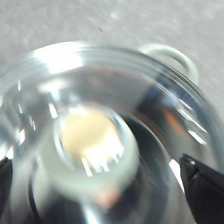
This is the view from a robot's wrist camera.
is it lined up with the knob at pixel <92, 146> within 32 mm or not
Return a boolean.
True
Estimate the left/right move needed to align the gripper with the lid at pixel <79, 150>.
Maybe 11 mm to the left.
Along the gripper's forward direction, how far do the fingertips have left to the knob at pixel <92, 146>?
48 mm more.
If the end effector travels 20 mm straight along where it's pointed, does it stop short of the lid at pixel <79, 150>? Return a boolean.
True
